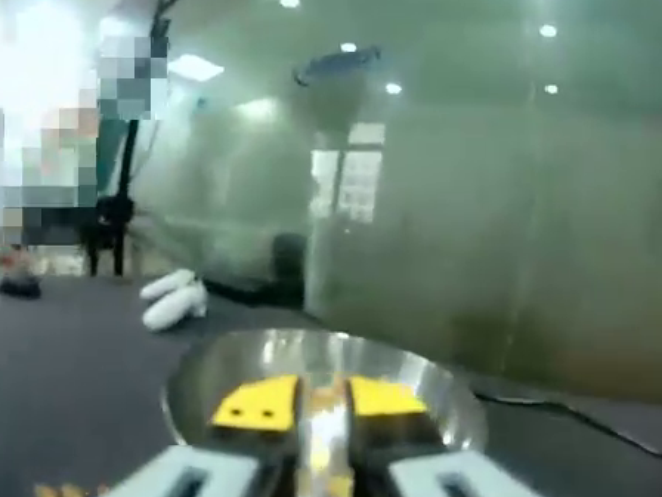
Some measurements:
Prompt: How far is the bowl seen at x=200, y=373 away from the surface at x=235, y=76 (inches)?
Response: 35.4 in

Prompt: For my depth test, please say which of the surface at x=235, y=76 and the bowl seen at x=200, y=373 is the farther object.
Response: the surface at x=235, y=76

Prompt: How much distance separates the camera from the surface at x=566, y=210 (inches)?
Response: 13.5 in

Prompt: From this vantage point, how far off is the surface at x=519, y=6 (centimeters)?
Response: 33.8 cm

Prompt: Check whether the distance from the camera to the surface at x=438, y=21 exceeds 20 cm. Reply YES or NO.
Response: YES

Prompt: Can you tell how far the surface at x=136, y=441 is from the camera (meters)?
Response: 0.180 m

